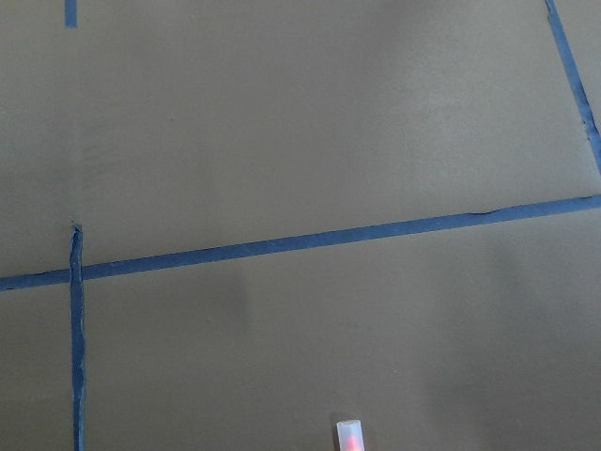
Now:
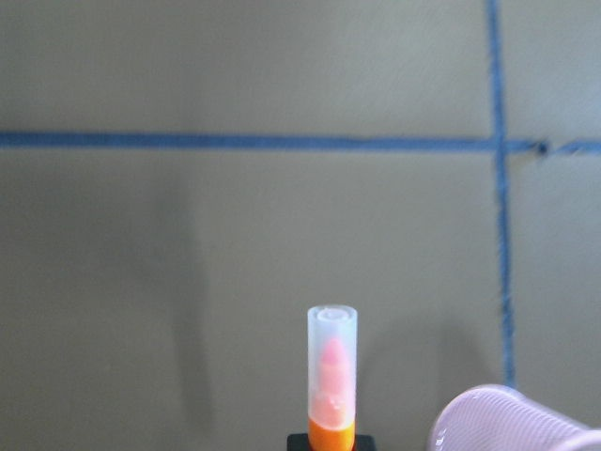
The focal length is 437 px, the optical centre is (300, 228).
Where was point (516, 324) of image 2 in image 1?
out of view
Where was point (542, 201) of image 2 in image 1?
out of view
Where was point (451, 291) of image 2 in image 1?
out of view
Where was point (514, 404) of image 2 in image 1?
out of view
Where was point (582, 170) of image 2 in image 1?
out of view
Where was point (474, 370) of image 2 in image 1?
out of view
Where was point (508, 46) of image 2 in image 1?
out of view
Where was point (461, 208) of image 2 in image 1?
out of view
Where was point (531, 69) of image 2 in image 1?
out of view
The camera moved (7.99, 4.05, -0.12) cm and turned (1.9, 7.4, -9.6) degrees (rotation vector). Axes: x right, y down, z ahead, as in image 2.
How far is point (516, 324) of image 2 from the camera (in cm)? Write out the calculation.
In image 1: out of view, so can't triangulate
Estimated depth: about 34.3 cm
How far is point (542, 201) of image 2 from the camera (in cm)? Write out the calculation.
In image 1: out of view, so can't triangulate
Estimated depth: about 37.1 cm
